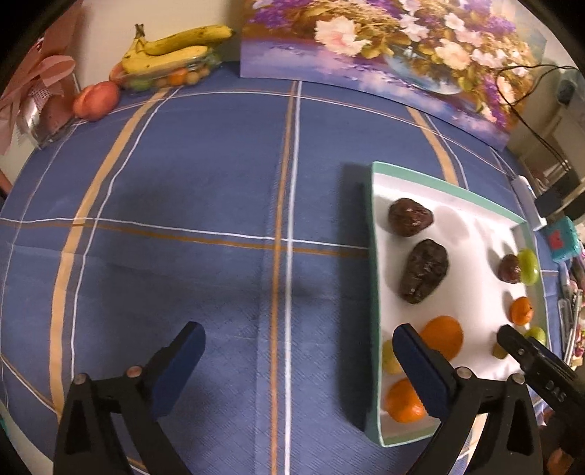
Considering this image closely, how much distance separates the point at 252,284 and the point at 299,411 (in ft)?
0.326

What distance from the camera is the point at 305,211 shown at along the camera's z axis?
0.192 metres

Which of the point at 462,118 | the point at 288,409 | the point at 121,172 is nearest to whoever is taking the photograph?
the point at 288,409

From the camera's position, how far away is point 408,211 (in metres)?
0.168

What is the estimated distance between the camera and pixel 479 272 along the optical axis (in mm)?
185

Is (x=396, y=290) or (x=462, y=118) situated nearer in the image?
(x=396, y=290)

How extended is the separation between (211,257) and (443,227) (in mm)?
228

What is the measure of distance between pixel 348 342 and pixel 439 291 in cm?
10.0

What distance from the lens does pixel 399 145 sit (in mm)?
250

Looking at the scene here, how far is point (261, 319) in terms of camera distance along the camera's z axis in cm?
14.9

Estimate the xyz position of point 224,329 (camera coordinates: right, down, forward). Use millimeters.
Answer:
(-48, 63, 143)

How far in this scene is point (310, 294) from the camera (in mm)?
161

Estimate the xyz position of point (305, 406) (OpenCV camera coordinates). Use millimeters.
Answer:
(9, 116, 124)

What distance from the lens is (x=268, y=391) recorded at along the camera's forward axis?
127mm

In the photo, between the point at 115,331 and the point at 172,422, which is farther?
the point at 115,331

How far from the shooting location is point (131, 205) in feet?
0.586

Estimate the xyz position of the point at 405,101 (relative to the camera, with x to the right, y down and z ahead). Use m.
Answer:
(0.199, -0.250, 0.317)

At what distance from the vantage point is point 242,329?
0.145 meters

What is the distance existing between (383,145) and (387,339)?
217mm

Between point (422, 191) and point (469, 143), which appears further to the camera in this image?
point (469, 143)

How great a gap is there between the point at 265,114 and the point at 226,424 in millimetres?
312

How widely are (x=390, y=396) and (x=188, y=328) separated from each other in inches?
5.43

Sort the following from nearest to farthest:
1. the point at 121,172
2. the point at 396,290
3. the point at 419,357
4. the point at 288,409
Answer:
the point at 419,357 → the point at 288,409 → the point at 396,290 → the point at 121,172
